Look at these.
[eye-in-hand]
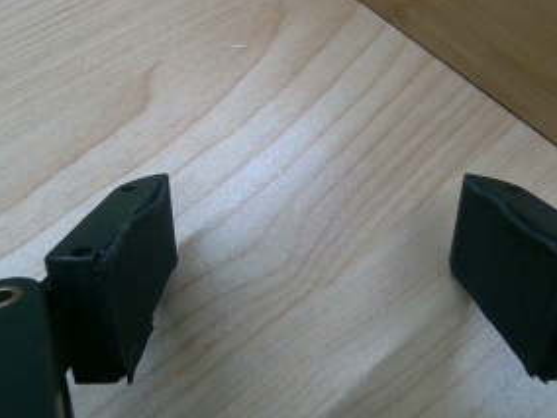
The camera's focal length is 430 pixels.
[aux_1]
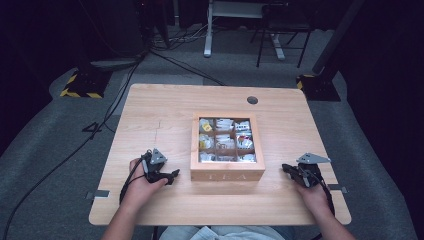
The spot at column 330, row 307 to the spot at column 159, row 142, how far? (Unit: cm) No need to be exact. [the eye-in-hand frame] 6
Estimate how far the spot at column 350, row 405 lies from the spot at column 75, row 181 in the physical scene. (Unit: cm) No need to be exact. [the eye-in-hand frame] 9
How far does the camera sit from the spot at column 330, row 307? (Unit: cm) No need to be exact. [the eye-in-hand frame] 10
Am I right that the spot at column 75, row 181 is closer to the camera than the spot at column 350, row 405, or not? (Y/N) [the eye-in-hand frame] N.
